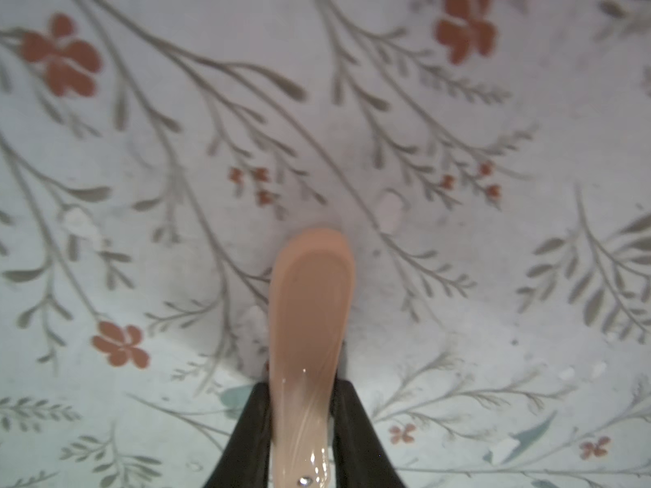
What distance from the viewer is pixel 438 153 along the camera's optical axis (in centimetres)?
6.9

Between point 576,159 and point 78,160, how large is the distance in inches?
4.82

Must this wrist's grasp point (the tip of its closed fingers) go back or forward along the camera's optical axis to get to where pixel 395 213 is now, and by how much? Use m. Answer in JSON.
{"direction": "back", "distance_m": 0.022}

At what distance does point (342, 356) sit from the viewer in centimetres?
8.9

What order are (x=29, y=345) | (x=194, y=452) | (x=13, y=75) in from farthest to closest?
(x=194, y=452)
(x=29, y=345)
(x=13, y=75)

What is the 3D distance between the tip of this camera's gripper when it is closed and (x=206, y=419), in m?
0.039

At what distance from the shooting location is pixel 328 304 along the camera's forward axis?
0.080 meters

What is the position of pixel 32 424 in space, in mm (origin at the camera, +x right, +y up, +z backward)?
(-108, -62, -94)

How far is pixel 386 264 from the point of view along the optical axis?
0.079m

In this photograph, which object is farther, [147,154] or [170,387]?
[170,387]

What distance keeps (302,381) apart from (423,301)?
0.044 meters

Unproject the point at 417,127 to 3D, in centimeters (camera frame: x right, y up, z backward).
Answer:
(2.1, 2.6, -6.6)

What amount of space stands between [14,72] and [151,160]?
0.104ft

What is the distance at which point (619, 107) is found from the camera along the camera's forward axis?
0.068 m

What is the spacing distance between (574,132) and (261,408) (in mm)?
105

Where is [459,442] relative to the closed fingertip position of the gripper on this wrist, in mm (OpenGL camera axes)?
(57, -22, -14)

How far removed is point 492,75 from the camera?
6.3 centimetres

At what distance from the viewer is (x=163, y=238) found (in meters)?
0.071

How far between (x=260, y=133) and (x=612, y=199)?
92 millimetres

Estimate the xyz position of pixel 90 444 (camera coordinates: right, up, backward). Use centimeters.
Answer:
(-9.0, -7.2, -9.9)

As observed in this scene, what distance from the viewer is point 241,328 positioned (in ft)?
0.273

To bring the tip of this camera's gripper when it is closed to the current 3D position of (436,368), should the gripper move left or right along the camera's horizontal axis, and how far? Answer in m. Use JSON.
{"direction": "right", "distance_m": 0.043}

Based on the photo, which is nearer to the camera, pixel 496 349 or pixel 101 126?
pixel 101 126

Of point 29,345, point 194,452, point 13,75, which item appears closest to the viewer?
point 13,75

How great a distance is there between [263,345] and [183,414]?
42 mm

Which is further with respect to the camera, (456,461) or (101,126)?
(456,461)

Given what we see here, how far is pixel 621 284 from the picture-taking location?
0.086 metres
